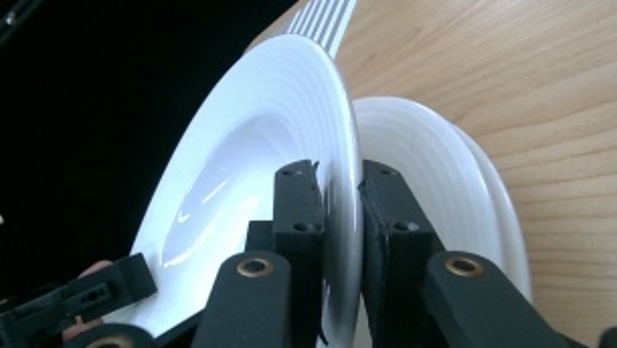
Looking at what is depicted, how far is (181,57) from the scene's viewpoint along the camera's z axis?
50.74 inches

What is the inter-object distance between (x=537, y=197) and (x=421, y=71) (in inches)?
4.84

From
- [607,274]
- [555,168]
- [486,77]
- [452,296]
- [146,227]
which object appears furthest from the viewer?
[146,227]

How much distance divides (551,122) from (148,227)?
21.0 cm

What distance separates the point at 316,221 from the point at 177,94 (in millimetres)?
1298

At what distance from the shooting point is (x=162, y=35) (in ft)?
4.11

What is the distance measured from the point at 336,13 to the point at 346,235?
0.40m

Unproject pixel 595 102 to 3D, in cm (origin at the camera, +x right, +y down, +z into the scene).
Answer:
(10.1, -2.5, 15.6)

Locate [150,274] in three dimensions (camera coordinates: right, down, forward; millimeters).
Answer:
(-83, 53, 230)

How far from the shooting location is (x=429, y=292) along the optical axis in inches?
2.77

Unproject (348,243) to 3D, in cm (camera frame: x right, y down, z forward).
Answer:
(0.8, 1.4, 8.8)

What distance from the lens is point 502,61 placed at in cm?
20.6

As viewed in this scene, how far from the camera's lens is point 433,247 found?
0.253 feet

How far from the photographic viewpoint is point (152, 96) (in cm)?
125.5

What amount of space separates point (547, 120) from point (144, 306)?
0.683 feet

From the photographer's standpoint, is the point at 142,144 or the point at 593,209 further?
the point at 142,144

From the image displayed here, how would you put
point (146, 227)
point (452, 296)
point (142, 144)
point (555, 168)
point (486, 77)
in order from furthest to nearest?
point (142, 144)
point (146, 227)
point (486, 77)
point (555, 168)
point (452, 296)

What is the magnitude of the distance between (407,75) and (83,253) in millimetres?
1163

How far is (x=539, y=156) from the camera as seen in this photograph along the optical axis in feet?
0.53

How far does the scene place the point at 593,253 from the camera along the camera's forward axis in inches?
5.05

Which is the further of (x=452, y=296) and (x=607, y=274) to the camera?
(x=607, y=274)

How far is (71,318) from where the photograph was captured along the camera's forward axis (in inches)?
8.50

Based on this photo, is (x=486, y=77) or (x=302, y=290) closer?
(x=302, y=290)
